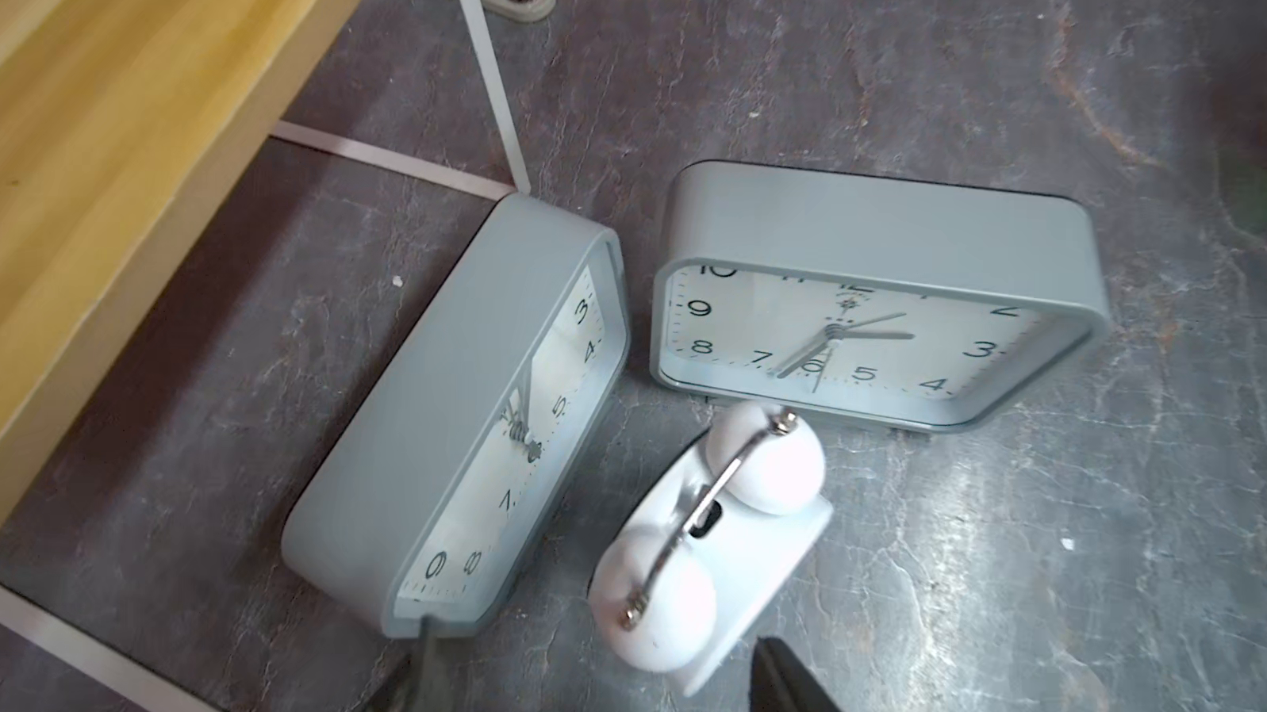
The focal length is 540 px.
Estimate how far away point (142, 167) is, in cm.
13.2
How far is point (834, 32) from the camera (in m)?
0.349
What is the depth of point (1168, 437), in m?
0.244
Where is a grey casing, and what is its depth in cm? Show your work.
Position in the image: (366, 511)
Endpoints: (358, 615), (612, 231)
Apparent size = sqrt((612 - 358)**2 + (615 - 231)**2) = 460 px
Real size ~ 13.9 cm
Distance = focal length * real size / apparent size = 540 * 13.9 / 460 = 16.3 cm
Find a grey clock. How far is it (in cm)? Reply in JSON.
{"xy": [948, 296], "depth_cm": 16.8}
